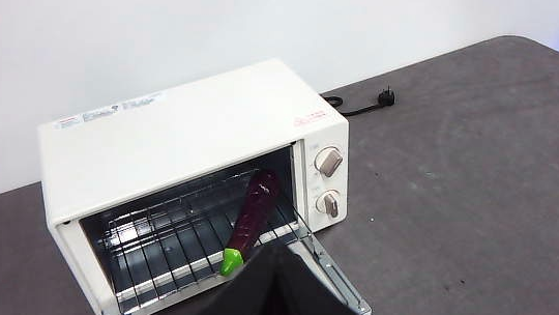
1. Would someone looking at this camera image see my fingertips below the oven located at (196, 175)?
Yes
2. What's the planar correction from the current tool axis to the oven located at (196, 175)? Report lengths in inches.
Left by 3.5 inches; down by 4.8 inches
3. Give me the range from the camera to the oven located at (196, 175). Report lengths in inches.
20.5 inches
